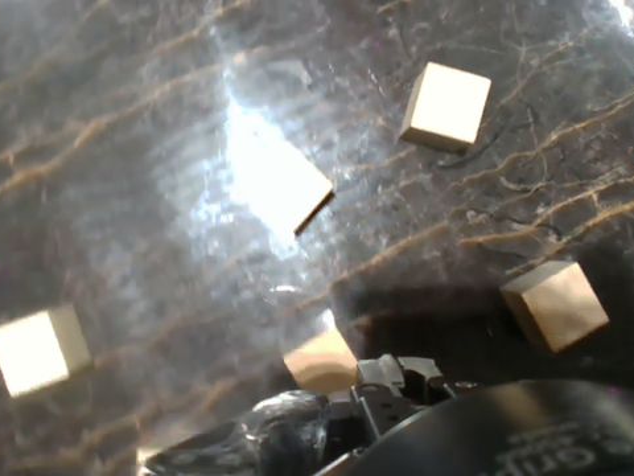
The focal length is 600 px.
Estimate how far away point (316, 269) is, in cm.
30.7
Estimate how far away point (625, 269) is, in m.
0.30
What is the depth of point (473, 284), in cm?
30.5
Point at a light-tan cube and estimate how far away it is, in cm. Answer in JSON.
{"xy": [552, 299], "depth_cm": 27.4}
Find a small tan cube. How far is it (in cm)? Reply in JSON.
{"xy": [444, 114], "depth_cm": 27.5}
